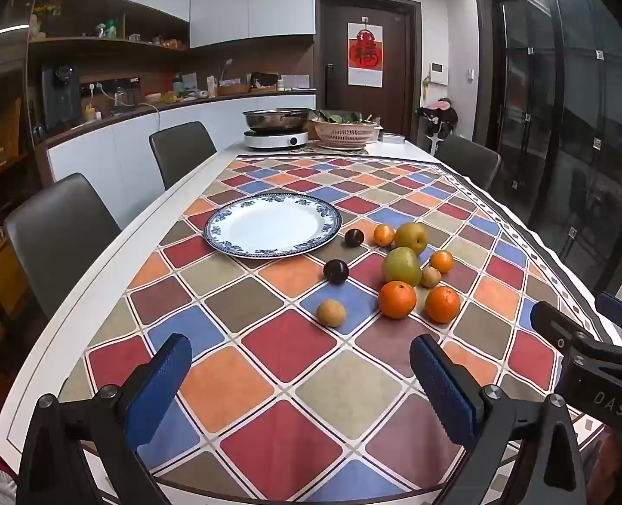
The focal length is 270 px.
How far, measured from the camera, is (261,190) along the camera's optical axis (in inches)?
22.42

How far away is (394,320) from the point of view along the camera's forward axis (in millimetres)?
262

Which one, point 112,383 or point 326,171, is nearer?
point 112,383

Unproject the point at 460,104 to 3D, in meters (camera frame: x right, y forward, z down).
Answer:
(1.299, 1.750, -1.283)

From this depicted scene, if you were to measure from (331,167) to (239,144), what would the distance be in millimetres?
539

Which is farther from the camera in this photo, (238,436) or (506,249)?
(506,249)

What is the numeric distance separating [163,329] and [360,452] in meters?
0.225

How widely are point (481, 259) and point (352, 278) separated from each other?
22.6cm

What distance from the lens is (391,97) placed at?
7.158ft

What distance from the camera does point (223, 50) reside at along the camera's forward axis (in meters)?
1.719

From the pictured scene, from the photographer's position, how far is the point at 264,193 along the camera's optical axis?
1.814 ft

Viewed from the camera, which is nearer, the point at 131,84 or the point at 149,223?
the point at 149,223

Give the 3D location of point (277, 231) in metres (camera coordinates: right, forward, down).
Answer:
(-0.052, 0.409, -0.034)

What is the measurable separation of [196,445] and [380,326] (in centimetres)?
20.4

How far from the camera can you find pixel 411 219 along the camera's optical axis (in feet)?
1.498

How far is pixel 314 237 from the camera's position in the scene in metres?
0.381

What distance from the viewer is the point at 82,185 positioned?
0.604 m

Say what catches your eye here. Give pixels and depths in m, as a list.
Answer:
- blue-rimmed white plate (273, 225): 0.421 m
- steel pan (275, 129): 0.887 m
